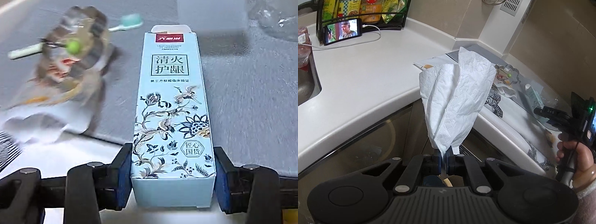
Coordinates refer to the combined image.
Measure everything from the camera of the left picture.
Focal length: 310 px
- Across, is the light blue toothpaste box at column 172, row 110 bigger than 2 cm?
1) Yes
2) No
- 1
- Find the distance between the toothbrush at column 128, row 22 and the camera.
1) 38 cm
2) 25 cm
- 1
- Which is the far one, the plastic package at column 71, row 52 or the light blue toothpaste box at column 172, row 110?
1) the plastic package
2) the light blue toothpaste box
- 1
